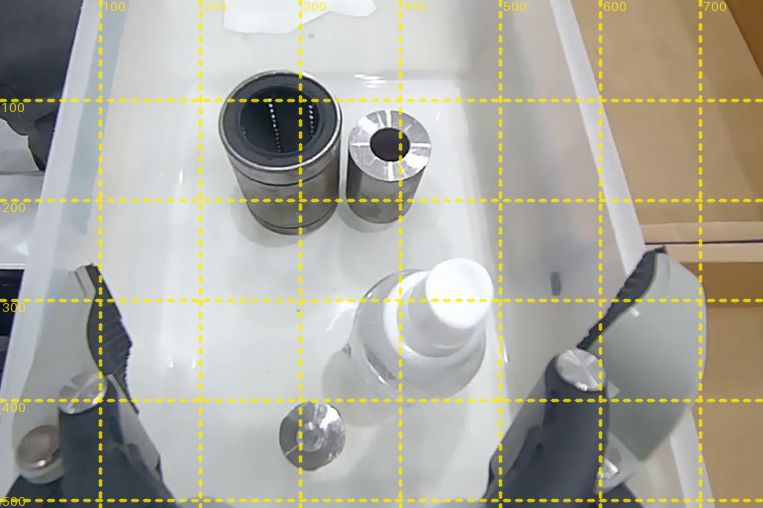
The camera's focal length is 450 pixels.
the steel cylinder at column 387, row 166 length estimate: 0.060 metres
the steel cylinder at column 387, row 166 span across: 0.035 metres
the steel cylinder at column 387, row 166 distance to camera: 0.204 metres
